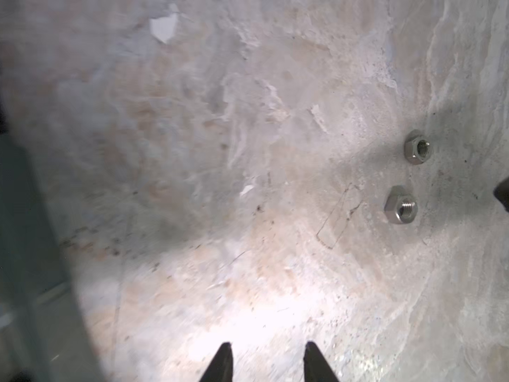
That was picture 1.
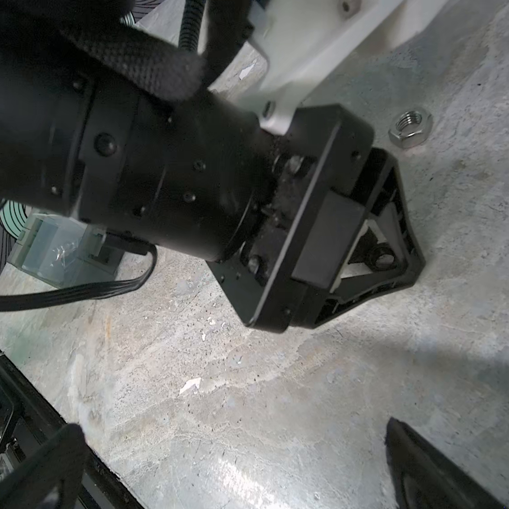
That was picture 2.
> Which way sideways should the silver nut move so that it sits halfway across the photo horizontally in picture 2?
left
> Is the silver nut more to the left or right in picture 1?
right
